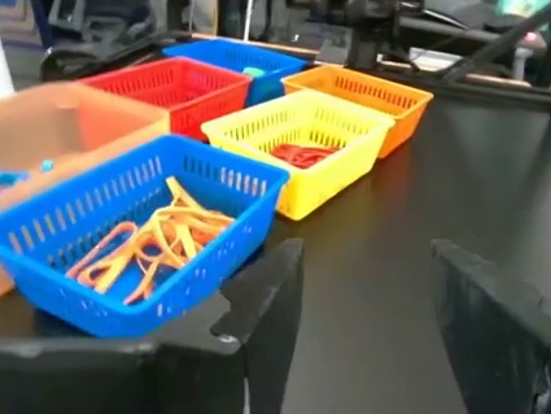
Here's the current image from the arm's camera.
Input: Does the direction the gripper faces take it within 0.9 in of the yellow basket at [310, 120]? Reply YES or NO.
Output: NO
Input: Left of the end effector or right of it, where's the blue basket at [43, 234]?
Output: With the gripper as reference, the blue basket at [43, 234] sits to the left.
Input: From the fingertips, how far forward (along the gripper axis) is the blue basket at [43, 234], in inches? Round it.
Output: In the gripper's forward direction, the gap from the tips to the blue basket at [43, 234] measures 5 in.
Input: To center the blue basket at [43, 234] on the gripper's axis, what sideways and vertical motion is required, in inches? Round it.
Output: To line the gripper up with the blue basket at [43, 234] in its own frame, it should move 7 in left and 2 in down.
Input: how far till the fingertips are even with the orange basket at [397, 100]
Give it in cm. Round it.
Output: The along-axis distance from the fingertips to the orange basket at [397, 100] works out to 43 cm.
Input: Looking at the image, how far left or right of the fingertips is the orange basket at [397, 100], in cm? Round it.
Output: Lining my fingers up with the orange basket at [397, 100] takes a sideways move of 7 cm right.
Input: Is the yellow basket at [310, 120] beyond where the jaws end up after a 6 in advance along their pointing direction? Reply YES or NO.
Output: YES
